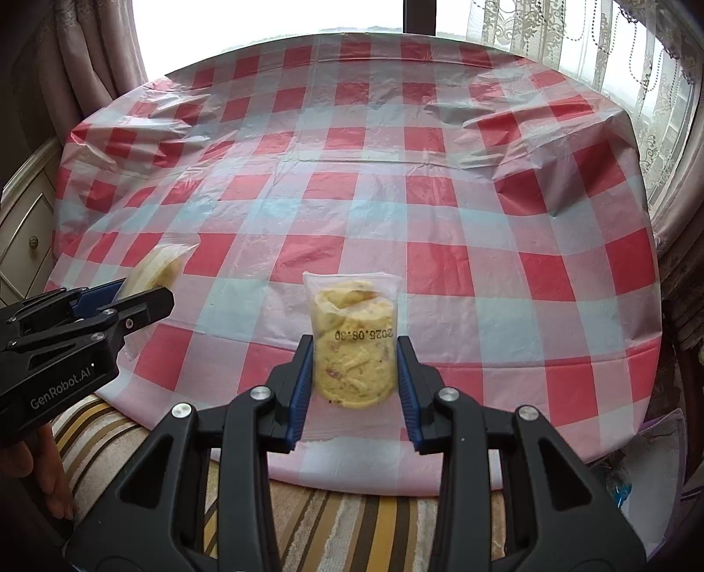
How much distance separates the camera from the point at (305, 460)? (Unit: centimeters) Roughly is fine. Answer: Close to 13 centimeters.
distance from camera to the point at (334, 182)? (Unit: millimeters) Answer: Somewhere near 299 millimeters.
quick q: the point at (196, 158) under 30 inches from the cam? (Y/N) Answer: Y
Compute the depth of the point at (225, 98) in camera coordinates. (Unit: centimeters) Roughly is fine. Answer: That's 41 centimeters.
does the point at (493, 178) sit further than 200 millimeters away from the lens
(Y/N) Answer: Y
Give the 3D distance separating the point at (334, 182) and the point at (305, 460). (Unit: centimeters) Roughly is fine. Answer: Around 27 centimeters.
